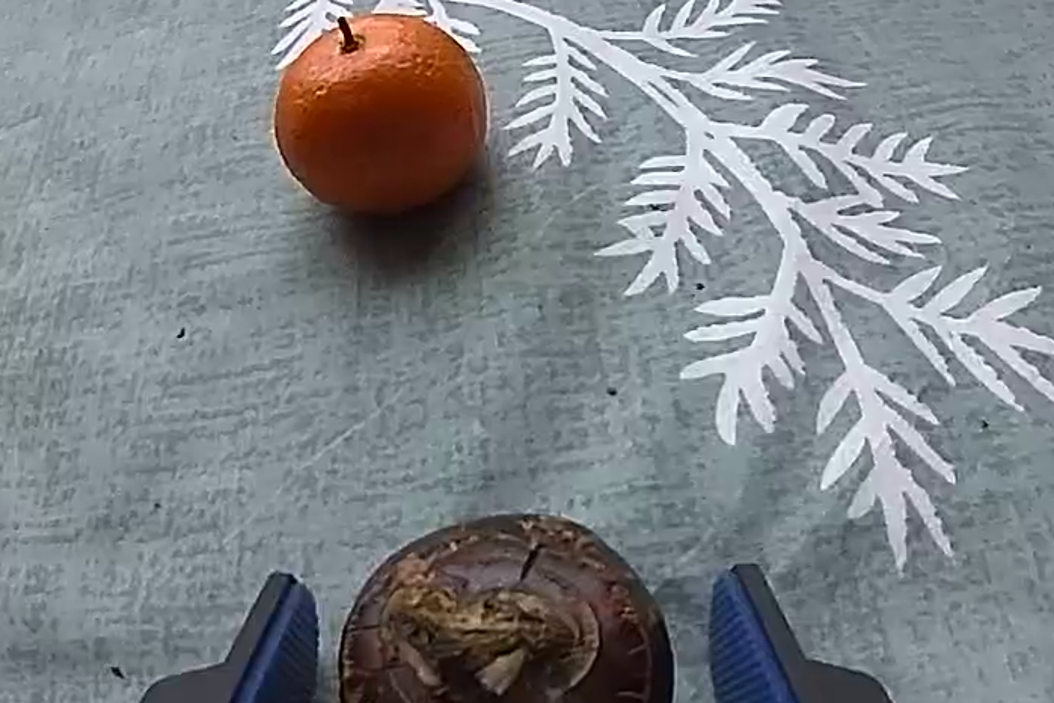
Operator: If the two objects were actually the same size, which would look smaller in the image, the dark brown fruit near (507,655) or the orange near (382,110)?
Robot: the orange
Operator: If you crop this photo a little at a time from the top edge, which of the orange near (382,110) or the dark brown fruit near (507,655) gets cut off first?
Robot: the orange
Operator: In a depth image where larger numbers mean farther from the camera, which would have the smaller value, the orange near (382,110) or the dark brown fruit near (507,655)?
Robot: the dark brown fruit
